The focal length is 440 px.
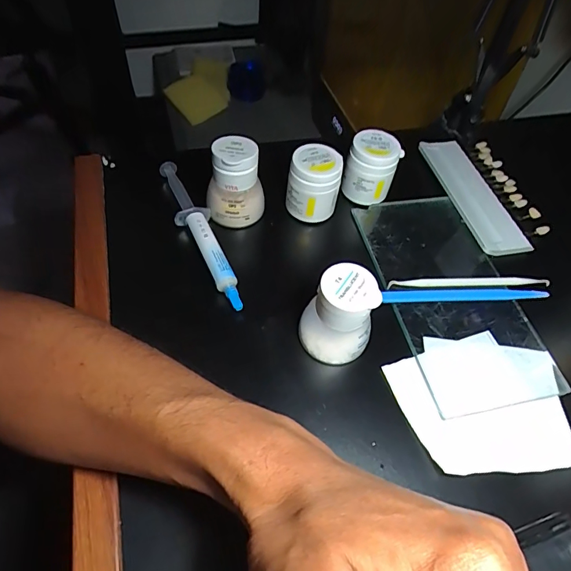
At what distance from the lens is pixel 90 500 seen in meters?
0.246

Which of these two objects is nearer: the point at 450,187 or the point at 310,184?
the point at 310,184

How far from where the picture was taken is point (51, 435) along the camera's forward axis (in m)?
0.222

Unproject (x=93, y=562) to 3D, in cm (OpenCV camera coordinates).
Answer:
(-10.1, 14.5, 22.9)

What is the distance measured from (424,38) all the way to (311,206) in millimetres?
287

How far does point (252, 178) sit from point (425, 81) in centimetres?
36.6

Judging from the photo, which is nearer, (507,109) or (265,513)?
(265,513)

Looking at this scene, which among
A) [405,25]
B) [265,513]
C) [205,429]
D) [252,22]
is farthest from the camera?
[252,22]

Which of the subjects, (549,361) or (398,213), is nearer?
(549,361)

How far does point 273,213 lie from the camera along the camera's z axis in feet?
1.256

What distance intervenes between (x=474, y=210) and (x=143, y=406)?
338 millimetres

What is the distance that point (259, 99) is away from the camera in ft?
2.614

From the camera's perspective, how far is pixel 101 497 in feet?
0.811

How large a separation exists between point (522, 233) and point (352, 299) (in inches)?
8.62

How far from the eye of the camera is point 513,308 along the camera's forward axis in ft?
1.134

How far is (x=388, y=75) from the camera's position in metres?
0.558

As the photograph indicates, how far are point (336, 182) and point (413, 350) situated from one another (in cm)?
14.6

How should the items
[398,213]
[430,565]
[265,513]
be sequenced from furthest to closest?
[398,213] > [265,513] > [430,565]

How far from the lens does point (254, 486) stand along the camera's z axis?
0.559 feet

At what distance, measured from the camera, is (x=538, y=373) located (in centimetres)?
31.3

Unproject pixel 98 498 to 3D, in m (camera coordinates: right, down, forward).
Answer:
(-0.105, 0.120, 0.247)

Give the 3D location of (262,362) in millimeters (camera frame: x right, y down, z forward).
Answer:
(-17, 57, 324)

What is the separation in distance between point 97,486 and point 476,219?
361 millimetres
